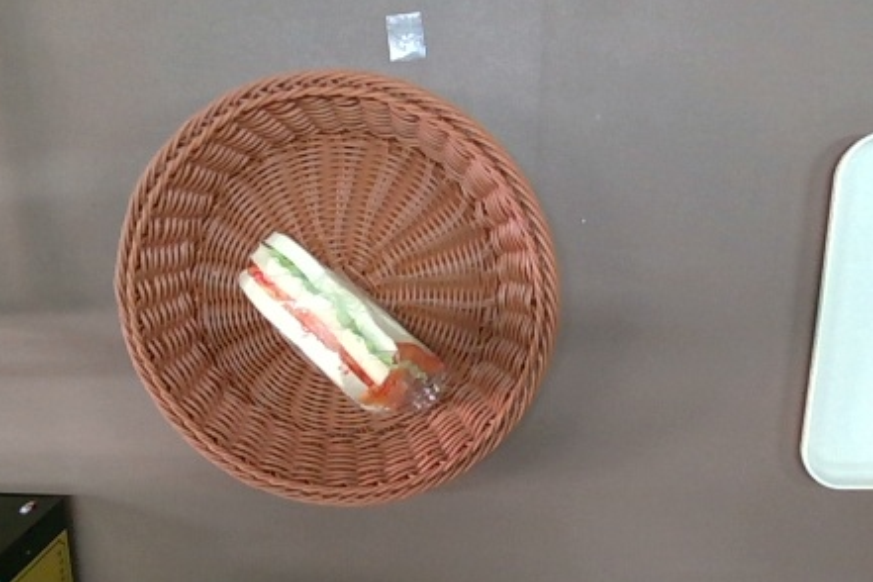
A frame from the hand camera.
1. How wide does the basket measure?
290mm
2. which one closer to camera, the basket or the sandwich?
the sandwich
